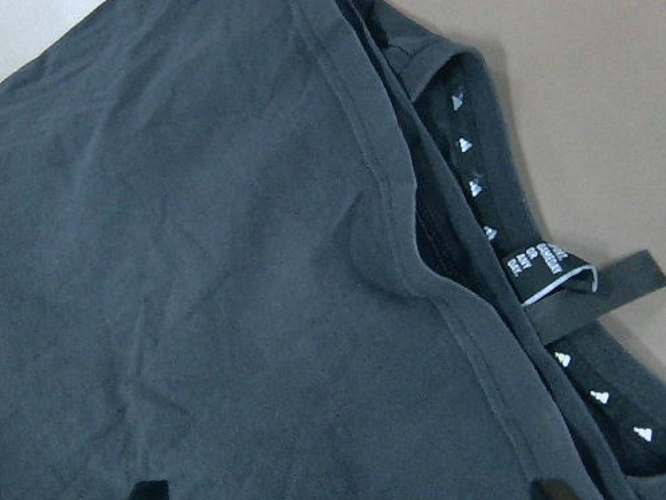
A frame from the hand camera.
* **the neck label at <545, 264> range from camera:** 237 millimeters
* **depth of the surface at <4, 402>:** 313 millimeters
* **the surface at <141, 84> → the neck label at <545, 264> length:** 214 millimeters
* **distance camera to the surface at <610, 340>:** 233 millimeters
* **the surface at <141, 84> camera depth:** 315 millimeters
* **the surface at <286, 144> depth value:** 281 millimeters
